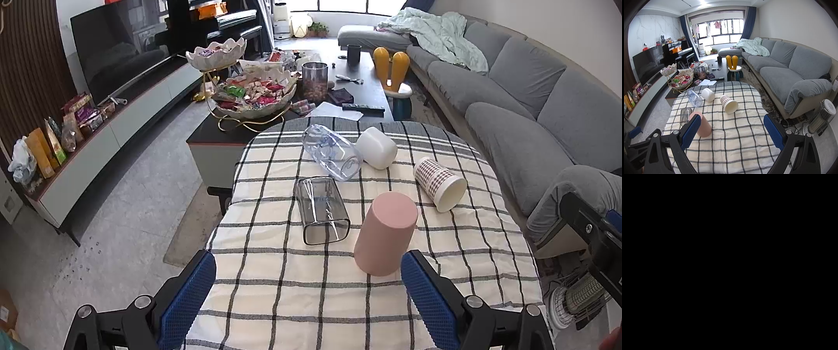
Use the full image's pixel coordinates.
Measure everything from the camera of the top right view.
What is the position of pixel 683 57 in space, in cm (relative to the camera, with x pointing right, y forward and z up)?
(-159.9, 219.1, 113.5)

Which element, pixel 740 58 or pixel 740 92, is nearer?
pixel 740 92

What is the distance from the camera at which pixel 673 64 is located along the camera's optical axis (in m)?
0.68

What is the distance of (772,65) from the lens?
121.9 centimetres

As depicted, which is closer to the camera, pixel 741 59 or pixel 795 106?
pixel 795 106

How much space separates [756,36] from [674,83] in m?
3.38

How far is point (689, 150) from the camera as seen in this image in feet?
0.80

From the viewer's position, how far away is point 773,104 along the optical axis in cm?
106.8

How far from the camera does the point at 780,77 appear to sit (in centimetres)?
82.9

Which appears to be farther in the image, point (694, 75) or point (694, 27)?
point (694, 27)

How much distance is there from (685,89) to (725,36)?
14.814 ft

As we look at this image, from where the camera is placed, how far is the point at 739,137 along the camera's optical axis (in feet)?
0.99

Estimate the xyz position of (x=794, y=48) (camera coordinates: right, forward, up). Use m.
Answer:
(1.123, 1.019, 0.792)

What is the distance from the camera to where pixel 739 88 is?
0.57 metres

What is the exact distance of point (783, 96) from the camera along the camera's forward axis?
0.66 meters

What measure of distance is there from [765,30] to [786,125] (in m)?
2.98

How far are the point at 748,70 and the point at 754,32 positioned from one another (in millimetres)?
2006
